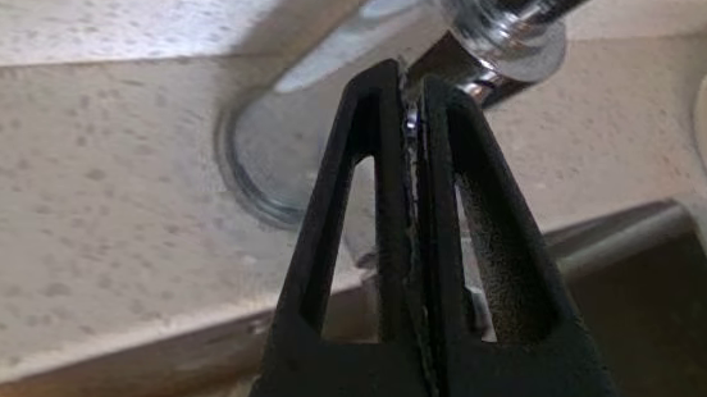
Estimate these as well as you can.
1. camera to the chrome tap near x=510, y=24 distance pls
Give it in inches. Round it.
I'd say 8 inches.
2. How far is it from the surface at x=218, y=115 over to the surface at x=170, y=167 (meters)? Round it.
approx 0.03 meters
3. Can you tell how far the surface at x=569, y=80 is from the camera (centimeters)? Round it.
That's 43 centimeters.
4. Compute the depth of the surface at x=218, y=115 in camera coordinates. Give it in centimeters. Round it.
Maybe 28 centimeters.
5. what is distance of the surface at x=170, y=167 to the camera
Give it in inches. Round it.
10 inches, roughly.
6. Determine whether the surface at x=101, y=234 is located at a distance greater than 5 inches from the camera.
yes
